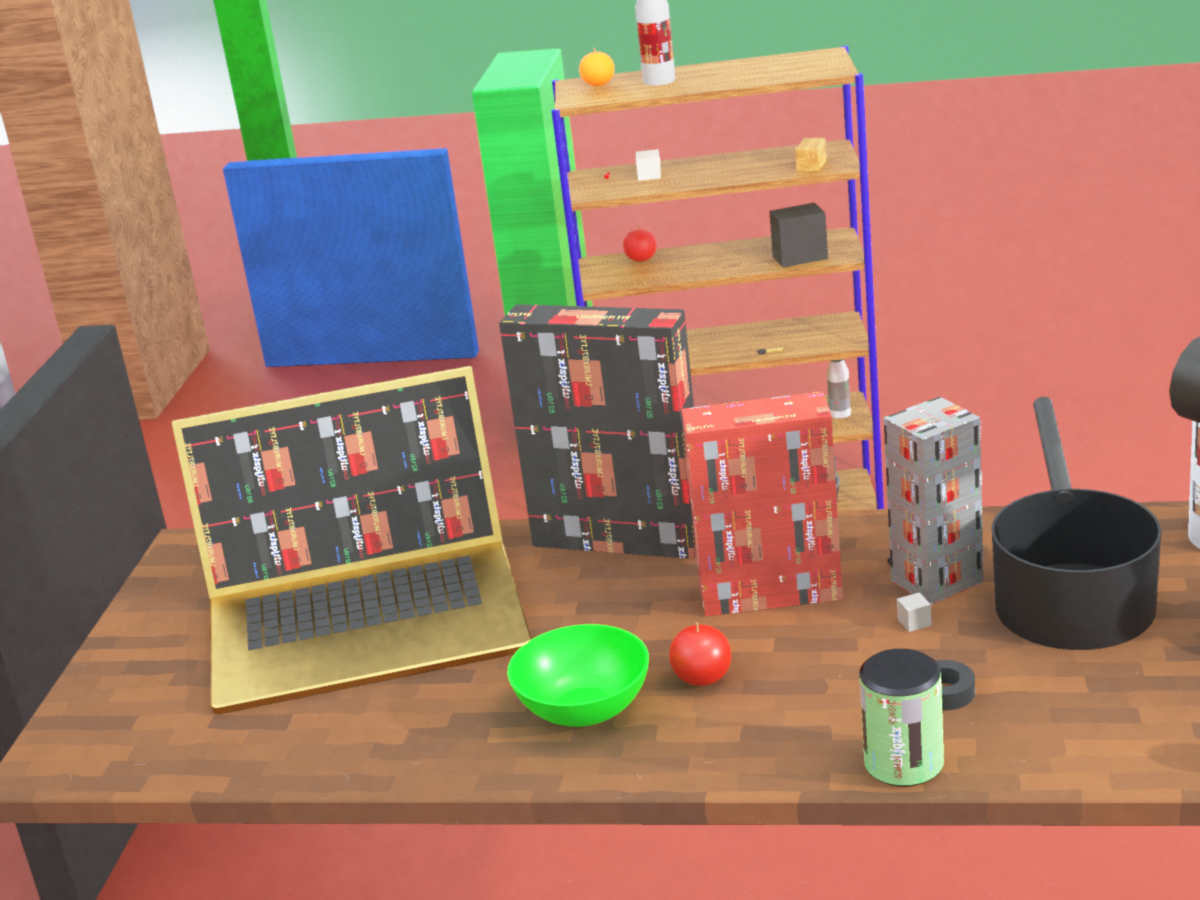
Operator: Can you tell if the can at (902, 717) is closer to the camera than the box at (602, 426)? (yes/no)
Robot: yes
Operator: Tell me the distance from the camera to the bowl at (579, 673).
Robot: The camera is 191 cm from the bowl at (579, 673).
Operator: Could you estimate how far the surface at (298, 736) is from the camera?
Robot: Around 189 cm.
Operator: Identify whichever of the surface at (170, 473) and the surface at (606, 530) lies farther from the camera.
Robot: The surface at (170, 473), I'd say.
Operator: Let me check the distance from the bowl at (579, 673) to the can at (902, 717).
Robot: I get 39 cm.
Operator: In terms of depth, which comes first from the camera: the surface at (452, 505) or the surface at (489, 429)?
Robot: The surface at (452, 505).
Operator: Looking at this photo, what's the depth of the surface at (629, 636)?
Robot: I'd estimate 189 cm.
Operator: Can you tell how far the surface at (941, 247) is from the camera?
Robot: It's roughly 491 cm from the lens.
